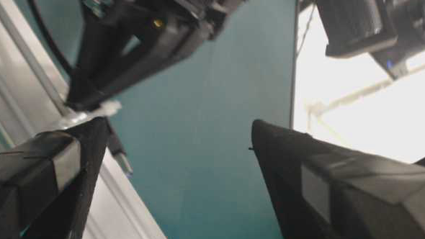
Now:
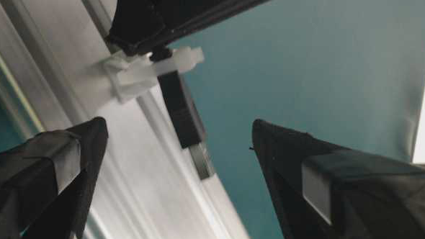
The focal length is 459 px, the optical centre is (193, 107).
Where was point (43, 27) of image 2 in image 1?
[32, 96]
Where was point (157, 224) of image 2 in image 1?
[107, 214]
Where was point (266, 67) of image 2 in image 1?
[174, 125]
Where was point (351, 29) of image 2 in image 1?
[233, 100]
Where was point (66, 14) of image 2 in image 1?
[44, 89]
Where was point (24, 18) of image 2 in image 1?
[20, 91]
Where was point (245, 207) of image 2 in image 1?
[168, 219]
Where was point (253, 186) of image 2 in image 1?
[172, 205]
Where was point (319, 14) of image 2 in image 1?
[209, 91]
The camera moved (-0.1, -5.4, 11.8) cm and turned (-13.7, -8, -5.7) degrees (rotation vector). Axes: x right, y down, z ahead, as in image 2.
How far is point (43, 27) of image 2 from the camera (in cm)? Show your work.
In image 1: (32, 96)
Lens distortion: small
Corrected for the turn = (32, 96) rotated by (13.7, 8, 5.7) degrees = (104, -27)
Parallax in x = 104 - 43 = 61 px
Pixels from centre = 104 - 193 = -89 px
Depth = (focal length * move right - pixels from centre * move ahead) / parallax = (459 * (-0.1) - (-89) * 11.8) / 61 = (-45.9 - (-1050.2)) / 61 = 1004.3 / 61 = 16.5 cm
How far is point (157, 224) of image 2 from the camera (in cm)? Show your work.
In image 1: (107, 214)
Lens distortion: small
Corrected for the turn = (107, 214) rotated by (13.7, 8, 5.7) degrees = (169, 96)
Parallax in y = 96 - 224 = -128 px
Pixels from centre = 96 - 107 = -11 px
Depth = (focal length * move down - pixels from centre * move ahead) / parallax = (459 * (-5.4) - (-11) * 11.8) / (-128) = (-2478.6 - (-129.8)) / (-128) = -2348.8 / (-128) = 18.4 cm
